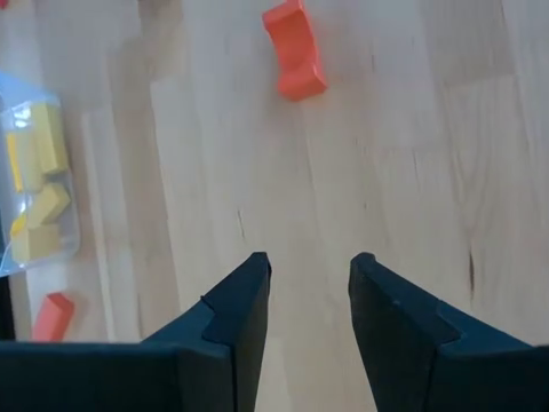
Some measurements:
- depth from camera for the spot at x=301, y=193
1: 47.5 centimeters
2: 17.3 centimeters
3: 28.7 centimeters
4: 78.6 centimeters
- 3: 28.7 centimeters
- Give me the range from the camera to the spot at x=94, y=101.
1: 178.9 centimeters
2: 81.9 centimeters
3: 391.1 centimeters
4: 37.5 centimeters
- 4: 37.5 centimeters
- Is the distance from the camera to the spot at x=104, y=44 greater than the distance to the spot at x=278, y=292?
1: No
2: Yes
- 2: Yes
- Tell me how far into the scene the spot at x=182, y=222 sits, measured from the camera.
1: 56.5 centimeters
2: 32.9 centimeters
- 2: 32.9 centimeters
- Tell me the distance between the camera and the spot at x=119, y=163.
1: 21.8 centimeters
2: 35.9 centimeters
- 2: 35.9 centimeters
- How far back from the lens is the spot at x=26, y=276?
1: 40.6 centimeters
2: 19.8 centimeters
3: 28.3 centimeters
- 1: 40.6 centimeters
